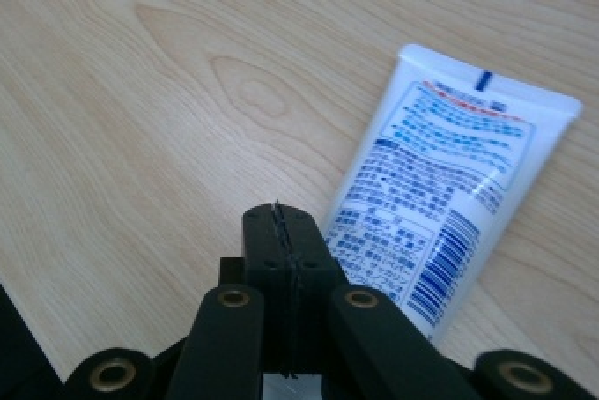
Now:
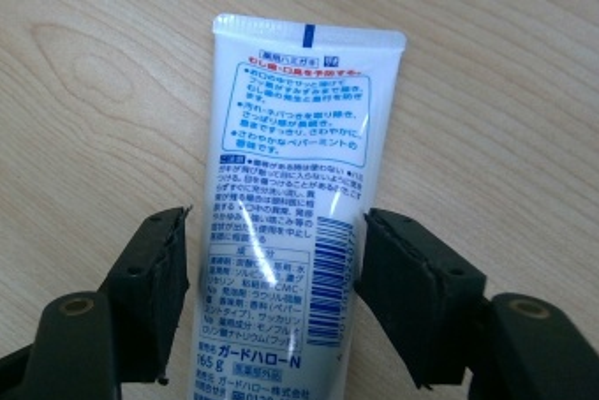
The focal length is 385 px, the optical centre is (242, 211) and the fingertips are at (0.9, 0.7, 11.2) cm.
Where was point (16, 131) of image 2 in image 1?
[185, 132]
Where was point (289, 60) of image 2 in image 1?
[458, 95]
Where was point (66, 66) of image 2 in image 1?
[234, 87]
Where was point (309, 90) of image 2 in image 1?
[470, 120]
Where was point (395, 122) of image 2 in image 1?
[550, 162]
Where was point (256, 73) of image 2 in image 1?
[426, 93]
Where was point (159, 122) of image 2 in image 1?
[308, 136]
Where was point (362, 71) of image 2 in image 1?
[527, 120]
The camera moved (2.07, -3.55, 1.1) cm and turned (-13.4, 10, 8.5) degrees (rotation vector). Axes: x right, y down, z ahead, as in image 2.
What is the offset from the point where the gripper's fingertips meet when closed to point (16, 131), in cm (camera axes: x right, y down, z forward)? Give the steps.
In image 1: (185, 132)
Lens distortion: small
Corrected for the turn = (185, 132) rotated by (13.4, -10, -8.5) degrees = (86, 42)
Disparity in y = 42 - 131 = -89 px
Pixels from centre = 42 - 211 = -169 px
Depth = (focal length × move down - pixels from centre × move ahead) / disparity = (385 × (-3.55) - (-169) × 1.1) / (-89) = (-1366.75 - (-185.9)) / (-89) = -1180.85 / (-89) = 13.3 cm
Right of the camera = (x - centre x) × depth / focal length = (16 - 242) × 13.3 / 385 = -7.8 cm
Down from the camera = (y - centre y) × depth / focal length = (131 - 211) × 13.3 / 385 = -2.8 cm
Offset = (right, down, depth) - fingertips = (-7.8, -2.8, 13.3) - (0.9, 0.7, 11.2) = (-8.7, -3.5, 2.1) cm
Between the fingers? no
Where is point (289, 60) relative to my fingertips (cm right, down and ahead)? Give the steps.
In image 1: (458, 95)
Lens distortion: small
Corrected for the turn = (458, 95) rotated by (13.4, -10, -8.5) degrees = (369, -27)
Disparity in y = -27 - 60 = -87 px
Pixels from centre = -27 - 211 = -238 px
Depth = (focal length × move down - pixels from centre × move ahead) / disparity = (385 × (-3.55) - (-238) × 1.1) / (-87) = (-1366.75 - (-261.8)) / (-87) = -1104.95 / (-87) = 12.7 cm
Right of the camera = (x - centre x) × depth / focal length = (289 - 242) × 12.7 / 385 = 1.6 cm
Down from the camera = (y - centre y) × depth / focal length = (60 - 211) × 12.7 / 385 = -5.0 cm
Offset = (right, down, depth) - fingertips = (1.6, -5.0, 12.7) - (0.9, 0.7, 11.2) = (0.7, -5.7, 1.5) cm
Between the fingers? no
